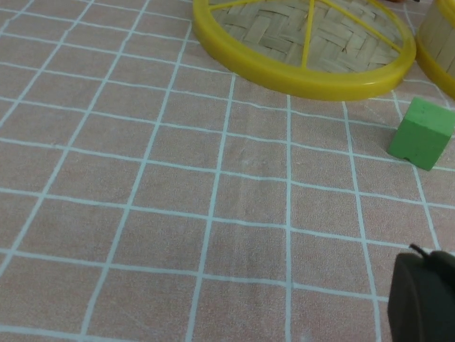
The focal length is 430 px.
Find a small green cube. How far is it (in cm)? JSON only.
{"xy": [423, 132], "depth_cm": 30.5}
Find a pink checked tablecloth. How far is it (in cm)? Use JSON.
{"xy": [140, 214], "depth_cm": 24.7}
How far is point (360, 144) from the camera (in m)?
0.328
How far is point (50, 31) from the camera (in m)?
0.364
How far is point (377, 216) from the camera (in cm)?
27.7
